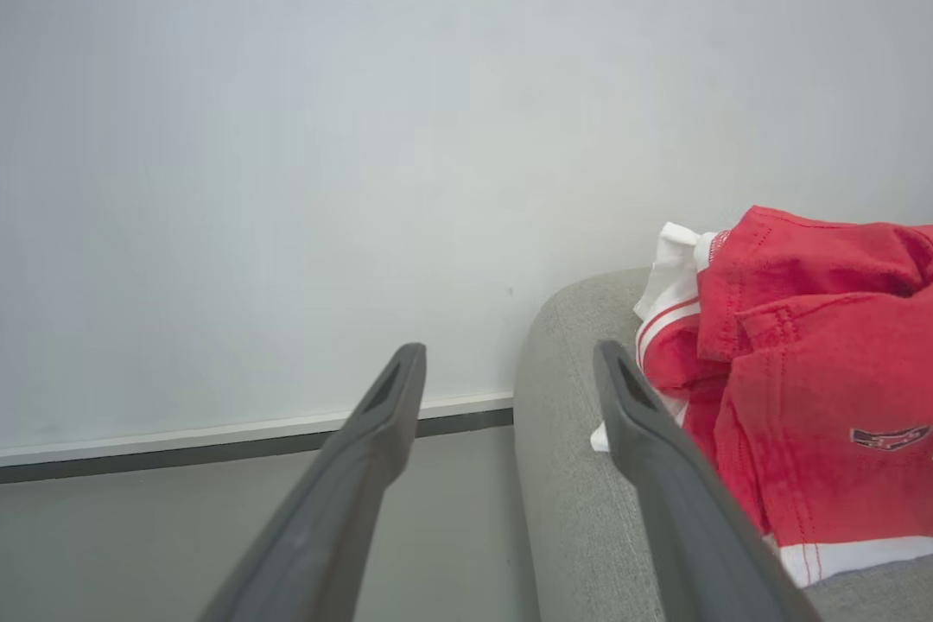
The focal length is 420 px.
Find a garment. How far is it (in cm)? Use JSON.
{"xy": [868, 361], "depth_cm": 13.6}
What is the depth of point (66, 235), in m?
0.437
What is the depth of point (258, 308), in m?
0.524
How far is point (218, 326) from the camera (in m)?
0.529
